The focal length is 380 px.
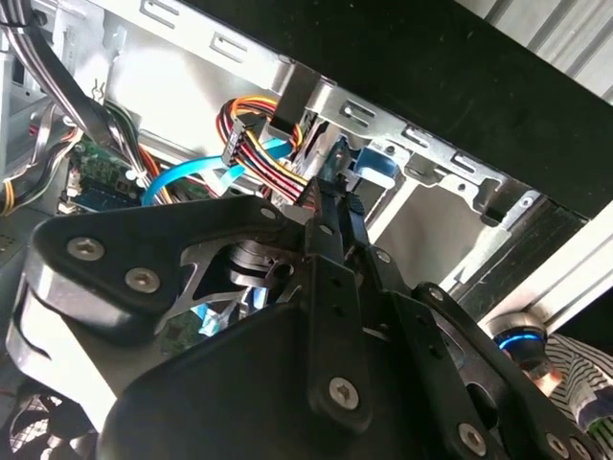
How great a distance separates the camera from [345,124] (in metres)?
0.133

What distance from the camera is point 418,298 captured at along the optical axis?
0.385 feet

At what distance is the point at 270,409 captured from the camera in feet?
0.205

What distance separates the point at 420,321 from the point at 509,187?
0.273 ft

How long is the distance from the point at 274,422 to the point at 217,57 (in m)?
0.106

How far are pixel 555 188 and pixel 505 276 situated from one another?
0.044 metres

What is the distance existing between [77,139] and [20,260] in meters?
0.117

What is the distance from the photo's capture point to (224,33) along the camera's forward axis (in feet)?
0.376

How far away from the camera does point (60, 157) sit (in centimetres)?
29.2

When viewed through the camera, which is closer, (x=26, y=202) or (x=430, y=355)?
(x=430, y=355)

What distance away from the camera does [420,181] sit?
159 millimetres

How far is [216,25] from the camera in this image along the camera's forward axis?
113 millimetres

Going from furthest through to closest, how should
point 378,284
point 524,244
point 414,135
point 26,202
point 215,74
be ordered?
point 26,202
point 215,74
point 524,244
point 414,135
point 378,284

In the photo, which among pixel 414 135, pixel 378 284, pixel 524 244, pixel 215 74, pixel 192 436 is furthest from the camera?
pixel 215 74

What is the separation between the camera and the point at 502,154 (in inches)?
5.22

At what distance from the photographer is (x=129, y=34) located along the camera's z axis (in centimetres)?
26.7

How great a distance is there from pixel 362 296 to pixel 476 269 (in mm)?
79

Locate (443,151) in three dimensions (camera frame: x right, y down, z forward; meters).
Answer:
(0.051, -0.028, 0.138)

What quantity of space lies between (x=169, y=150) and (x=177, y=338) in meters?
0.212

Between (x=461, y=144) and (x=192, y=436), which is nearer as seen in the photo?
(x=192, y=436)

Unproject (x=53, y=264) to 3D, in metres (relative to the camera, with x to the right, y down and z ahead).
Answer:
(-0.044, 0.006, 0.065)

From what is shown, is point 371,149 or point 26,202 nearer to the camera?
point 371,149

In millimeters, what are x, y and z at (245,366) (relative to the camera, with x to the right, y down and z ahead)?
(-11, 25, 68)
